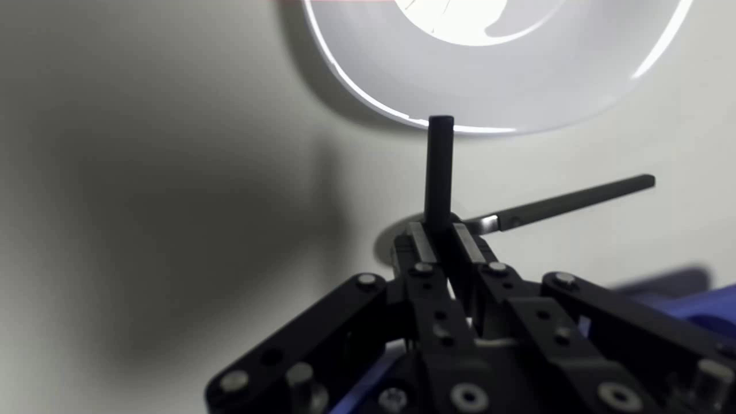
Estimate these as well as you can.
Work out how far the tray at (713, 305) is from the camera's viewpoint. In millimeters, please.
262 millimeters

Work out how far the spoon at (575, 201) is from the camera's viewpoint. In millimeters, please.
273 millimeters

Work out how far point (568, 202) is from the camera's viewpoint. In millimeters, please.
273 millimeters

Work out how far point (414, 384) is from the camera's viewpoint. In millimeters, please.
81 millimeters

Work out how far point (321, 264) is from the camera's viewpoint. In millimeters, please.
272 millimeters

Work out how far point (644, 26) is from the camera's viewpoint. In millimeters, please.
220 millimeters

